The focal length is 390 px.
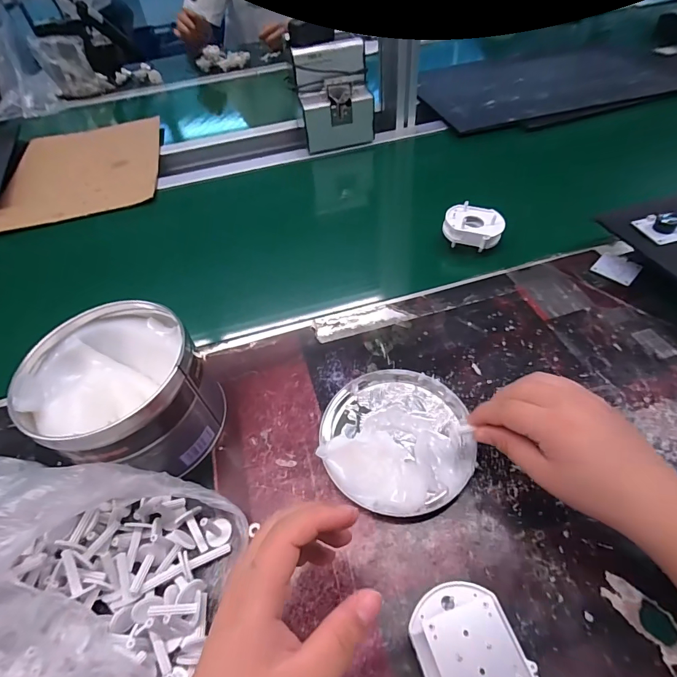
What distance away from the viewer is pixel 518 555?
0.905ft

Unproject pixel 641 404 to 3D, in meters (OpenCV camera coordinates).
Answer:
(0.266, 0.058, 0.340)

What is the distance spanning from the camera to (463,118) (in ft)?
2.386

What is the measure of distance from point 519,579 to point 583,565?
0.149ft

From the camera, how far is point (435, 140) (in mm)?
763

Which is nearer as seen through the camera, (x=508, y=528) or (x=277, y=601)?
(x=277, y=601)

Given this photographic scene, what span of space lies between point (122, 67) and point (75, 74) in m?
0.137

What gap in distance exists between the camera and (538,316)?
16.36 inches

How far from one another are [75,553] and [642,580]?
0.387m

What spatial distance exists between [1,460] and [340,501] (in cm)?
25.7

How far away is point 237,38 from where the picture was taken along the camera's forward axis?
53.98 inches

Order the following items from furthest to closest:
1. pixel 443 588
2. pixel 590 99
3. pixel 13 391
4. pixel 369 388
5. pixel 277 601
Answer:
pixel 590 99 → pixel 369 388 → pixel 13 391 → pixel 443 588 → pixel 277 601

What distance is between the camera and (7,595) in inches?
9.29

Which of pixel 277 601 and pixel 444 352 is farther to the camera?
pixel 444 352

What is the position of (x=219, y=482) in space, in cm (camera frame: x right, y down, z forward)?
(-10.1, 12.1, 32.7)

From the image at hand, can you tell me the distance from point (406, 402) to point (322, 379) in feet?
0.279

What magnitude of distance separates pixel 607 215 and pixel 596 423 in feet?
1.060

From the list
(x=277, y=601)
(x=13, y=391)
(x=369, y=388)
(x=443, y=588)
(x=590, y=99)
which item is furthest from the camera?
(x=590, y=99)

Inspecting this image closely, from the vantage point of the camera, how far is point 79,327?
32.9 cm

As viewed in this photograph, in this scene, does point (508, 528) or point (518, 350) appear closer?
point (508, 528)

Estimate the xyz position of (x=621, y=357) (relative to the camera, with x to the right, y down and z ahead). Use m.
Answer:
(0.272, 0.018, 0.373)

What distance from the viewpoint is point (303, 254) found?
0.929 metres

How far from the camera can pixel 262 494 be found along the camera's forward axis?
1.046 feet
